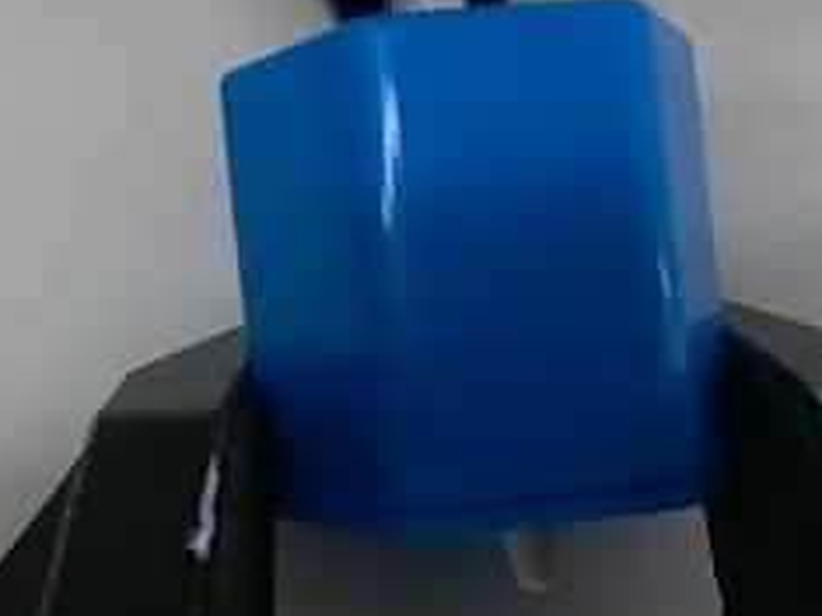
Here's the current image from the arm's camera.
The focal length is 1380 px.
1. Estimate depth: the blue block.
roughly 3.2 inches
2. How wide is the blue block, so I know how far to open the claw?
roughly 1.2 inches
